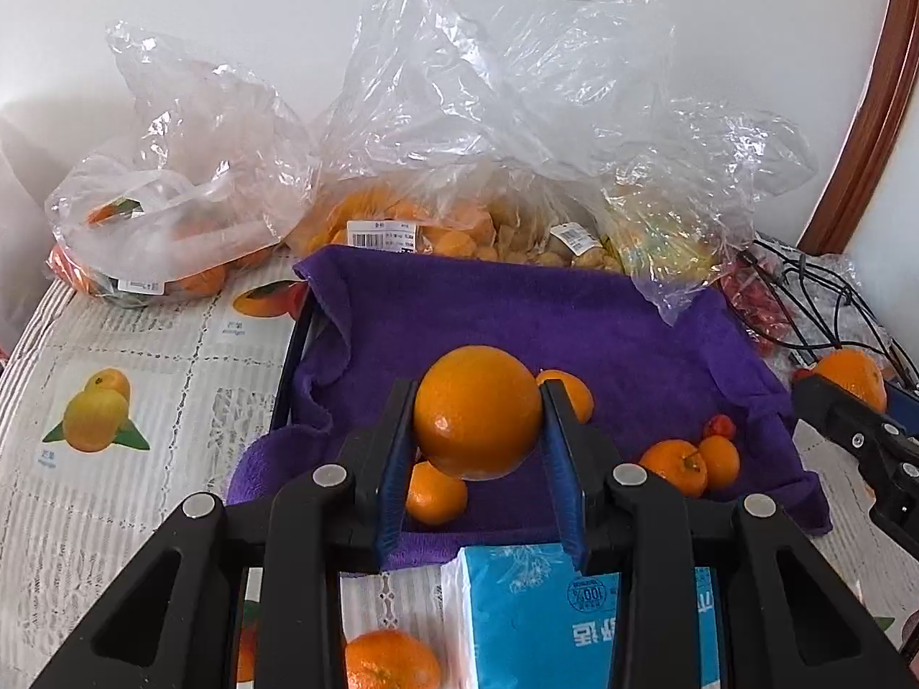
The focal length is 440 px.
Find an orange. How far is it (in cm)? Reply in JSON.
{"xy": [478, 401], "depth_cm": 9.9}
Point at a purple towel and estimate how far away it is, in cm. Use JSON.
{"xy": [395, 310], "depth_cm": 31.6}
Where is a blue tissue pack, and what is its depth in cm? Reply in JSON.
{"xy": [530, 631], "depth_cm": 12.3}
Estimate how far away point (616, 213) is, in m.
0.31
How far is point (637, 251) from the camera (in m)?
0.31
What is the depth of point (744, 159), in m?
0.20
